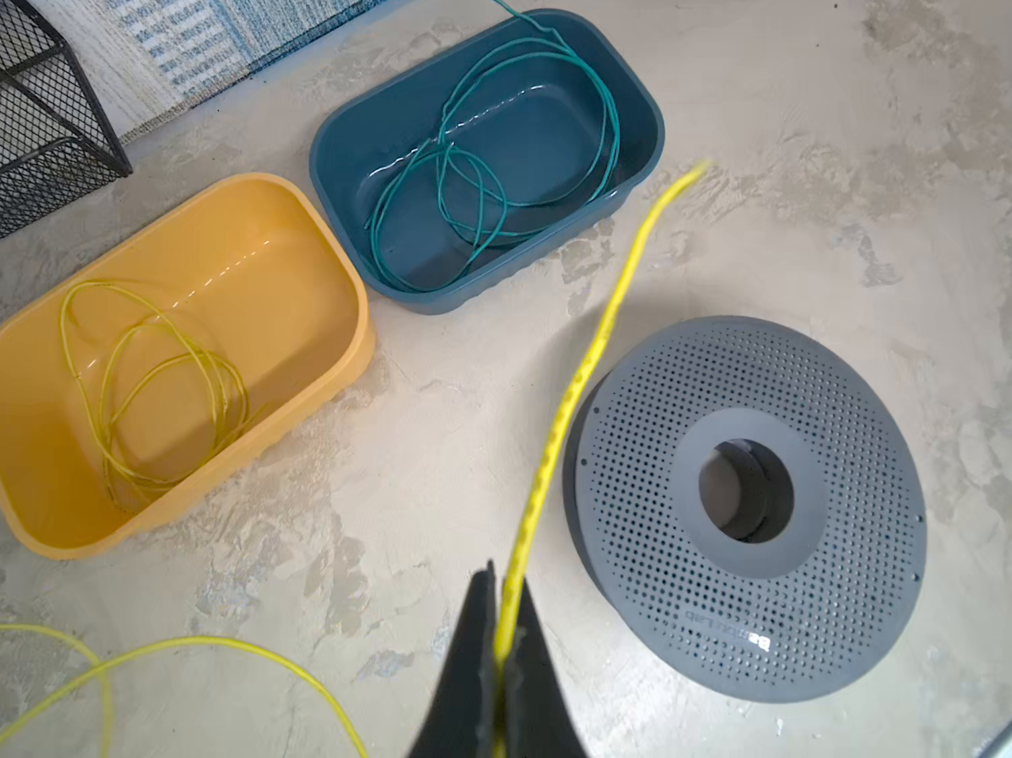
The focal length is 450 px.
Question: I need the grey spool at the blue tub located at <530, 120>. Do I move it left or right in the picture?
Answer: Left.

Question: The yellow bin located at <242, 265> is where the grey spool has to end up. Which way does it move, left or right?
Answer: Left.

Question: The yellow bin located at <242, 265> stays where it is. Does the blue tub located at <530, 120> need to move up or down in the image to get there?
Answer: Down.

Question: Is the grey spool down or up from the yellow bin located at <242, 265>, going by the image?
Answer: Down.

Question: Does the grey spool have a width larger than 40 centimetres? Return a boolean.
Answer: False

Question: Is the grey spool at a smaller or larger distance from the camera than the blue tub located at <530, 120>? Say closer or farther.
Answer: Closer.

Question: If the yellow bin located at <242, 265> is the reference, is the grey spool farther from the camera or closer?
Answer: Closer.

